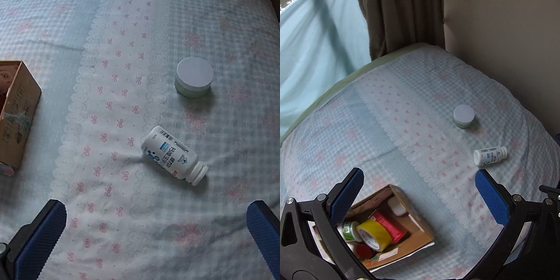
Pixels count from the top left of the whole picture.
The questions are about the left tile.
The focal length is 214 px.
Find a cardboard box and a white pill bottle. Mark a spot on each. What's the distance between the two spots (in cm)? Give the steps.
Cardboard box: at (18, 116), depth ≈ 30.7 cm
White pill bottle: at (172, 155), depth ≈ 31.6 cm
Offset across the image ≈ 26.4 cm
Depth offset = 31.6 − 30.7 = 0.9 cm
Distance = √(offset across the image² + depth offset²) = √(26.4² + 0.9²) = 26.4 cm
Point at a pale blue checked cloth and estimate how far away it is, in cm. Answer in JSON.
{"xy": [119, 42], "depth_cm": 42.0}
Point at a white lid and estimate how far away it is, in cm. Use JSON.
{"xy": [194, 77], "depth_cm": 36.2}
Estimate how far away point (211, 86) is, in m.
0.403
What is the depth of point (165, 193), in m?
0.337
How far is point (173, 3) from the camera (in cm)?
47.1
